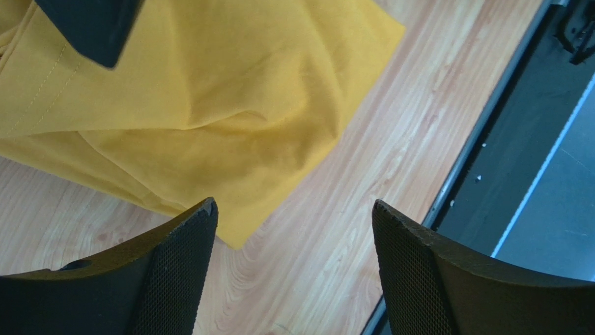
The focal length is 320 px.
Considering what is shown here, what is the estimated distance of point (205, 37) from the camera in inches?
6.93

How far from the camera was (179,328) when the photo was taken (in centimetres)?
10.3

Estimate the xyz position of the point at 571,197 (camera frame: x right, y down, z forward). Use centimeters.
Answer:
(38.8, 4.2, 45.0)

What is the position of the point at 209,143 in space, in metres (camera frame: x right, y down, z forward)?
(-0.056, -0.015, 0.202)

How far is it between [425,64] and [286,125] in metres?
0.148

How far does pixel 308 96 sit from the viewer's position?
0.212 m

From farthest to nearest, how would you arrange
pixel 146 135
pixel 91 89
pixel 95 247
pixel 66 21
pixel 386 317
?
pixel 386 317, pixel 95 247, pixel 146 135, pixel 91 89, pixel 66 21

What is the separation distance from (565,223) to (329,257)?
0.400 meters

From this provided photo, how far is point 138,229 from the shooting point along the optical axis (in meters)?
0.218

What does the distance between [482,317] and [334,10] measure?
191mm

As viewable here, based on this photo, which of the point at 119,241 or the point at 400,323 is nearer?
the point at 400,323

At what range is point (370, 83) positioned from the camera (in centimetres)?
24.4

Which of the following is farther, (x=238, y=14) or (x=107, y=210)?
(x=107, y=210)

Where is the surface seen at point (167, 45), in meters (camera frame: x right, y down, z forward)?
(-0.069, -0.065, 0.169)

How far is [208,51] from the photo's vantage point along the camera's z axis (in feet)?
0.590

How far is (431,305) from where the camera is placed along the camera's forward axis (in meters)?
0.085

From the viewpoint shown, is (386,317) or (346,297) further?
(386,317)

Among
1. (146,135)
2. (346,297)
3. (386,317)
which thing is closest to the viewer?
(146,135)

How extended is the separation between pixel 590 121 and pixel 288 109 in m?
0.435

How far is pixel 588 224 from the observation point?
49.9 centimetres

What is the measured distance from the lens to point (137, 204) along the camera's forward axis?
0.206 m

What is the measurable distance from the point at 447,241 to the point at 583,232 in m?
0.579

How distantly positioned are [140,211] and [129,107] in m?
0.078
